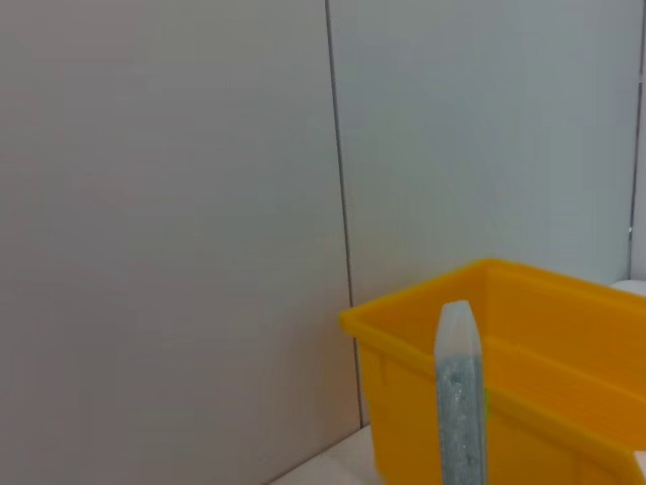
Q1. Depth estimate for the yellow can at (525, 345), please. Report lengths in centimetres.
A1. Estimated at 42.4 cm.

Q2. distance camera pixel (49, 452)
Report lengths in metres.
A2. Roughly 0.317 m.

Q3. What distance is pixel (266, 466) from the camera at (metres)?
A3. Maybe 0.410 m.

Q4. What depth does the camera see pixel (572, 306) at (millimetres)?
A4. It's roughly 386 mm from the lens.

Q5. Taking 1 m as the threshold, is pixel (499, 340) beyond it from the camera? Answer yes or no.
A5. No

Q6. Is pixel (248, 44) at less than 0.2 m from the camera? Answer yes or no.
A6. No

